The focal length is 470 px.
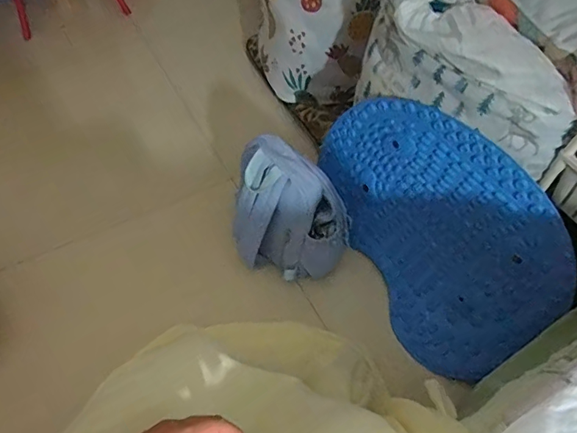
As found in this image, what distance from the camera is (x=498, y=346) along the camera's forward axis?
934mm

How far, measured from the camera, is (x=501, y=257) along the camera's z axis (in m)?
0.93

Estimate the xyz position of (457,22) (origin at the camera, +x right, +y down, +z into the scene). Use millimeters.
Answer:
(284, -327, 786)

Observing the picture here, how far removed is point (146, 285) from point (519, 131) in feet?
3.13

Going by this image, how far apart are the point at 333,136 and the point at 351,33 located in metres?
0.32

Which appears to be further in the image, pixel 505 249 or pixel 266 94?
pixel 266 94

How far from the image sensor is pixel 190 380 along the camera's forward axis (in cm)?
49.7

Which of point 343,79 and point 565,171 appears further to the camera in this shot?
point 343,79

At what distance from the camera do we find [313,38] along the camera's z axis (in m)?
1.27

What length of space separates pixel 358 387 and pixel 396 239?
13.92 inches

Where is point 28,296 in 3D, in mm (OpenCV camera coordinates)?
(-652, 201, 1170)

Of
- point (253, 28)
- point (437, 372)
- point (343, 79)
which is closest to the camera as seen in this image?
point (437, 372)

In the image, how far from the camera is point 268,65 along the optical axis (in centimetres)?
150.2

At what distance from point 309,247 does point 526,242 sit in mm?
432

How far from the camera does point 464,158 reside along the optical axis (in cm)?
88.4

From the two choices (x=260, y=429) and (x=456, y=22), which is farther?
(x=456, y=22)

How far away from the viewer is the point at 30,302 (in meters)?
1.18

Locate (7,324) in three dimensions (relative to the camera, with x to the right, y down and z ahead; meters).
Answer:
(-0.703, 0.271, 1.167)

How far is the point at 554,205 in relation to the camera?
826mm

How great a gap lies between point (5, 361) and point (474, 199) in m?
1.19

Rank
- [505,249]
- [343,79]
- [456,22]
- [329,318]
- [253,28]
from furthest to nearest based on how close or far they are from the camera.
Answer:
[253,28] > [343,79] > [329,318] > [505,249] > [456,22]

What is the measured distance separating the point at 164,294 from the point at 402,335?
2.024 ft

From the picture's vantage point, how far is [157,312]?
1.26 metres
